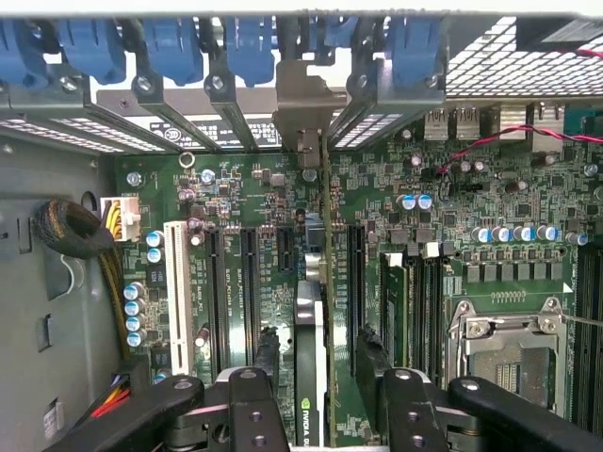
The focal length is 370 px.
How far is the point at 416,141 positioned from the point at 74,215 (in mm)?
180

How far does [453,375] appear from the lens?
0.742ft

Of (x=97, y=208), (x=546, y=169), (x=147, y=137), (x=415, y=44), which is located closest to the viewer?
(x=415, y=44)

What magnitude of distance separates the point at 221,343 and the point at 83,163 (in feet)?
0.41

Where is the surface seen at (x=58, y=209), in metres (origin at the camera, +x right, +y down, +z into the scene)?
(-0.101, -0.009, 0.153)

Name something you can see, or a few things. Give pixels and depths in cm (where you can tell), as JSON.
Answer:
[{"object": "motherboard", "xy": [236, 197], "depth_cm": 21.4}, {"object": "gpu", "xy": [311, 368]}, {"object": "CPU socket", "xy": [509, 352], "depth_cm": 22.7}]

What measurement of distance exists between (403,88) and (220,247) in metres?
0.14

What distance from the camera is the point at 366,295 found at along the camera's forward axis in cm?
22.2

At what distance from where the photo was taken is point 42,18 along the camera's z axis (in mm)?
64

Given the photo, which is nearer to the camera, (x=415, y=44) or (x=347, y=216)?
(x=415, y=44)

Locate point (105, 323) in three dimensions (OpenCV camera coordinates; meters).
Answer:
(-0.109, 0.052, 0.205)

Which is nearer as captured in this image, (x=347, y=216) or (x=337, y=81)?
(x=337, y=81)

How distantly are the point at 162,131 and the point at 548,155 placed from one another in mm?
205

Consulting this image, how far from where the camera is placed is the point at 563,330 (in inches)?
8.97

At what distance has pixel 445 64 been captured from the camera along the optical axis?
10.6cm

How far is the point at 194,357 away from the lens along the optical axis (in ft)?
0.71

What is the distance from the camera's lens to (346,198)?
217 mm

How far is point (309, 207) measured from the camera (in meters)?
0.22
